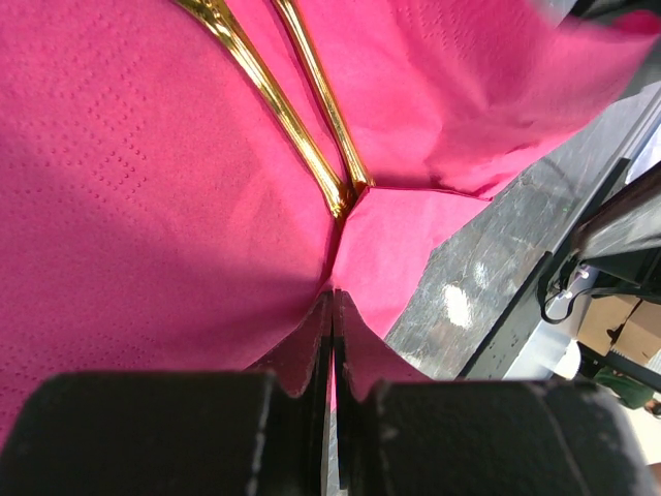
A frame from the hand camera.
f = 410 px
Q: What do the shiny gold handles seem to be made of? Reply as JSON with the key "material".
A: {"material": "metal or metallic-coated plastic"}
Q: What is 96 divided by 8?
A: 96 divided by 8 is 12.
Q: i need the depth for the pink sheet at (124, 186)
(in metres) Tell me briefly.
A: I'd estimate 0.085 m.
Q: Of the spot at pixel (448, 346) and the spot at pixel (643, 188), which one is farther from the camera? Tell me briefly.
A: Probably the spot at pixel (448, 346).
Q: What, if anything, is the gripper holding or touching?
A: The gripper's tips appear to be at the folded edge of the pink material.
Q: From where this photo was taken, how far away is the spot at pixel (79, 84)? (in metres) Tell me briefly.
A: Around 0.071 m.
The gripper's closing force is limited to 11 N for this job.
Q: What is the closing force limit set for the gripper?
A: 11 N
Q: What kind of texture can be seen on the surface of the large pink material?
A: It has an embossed pattern of small dots.
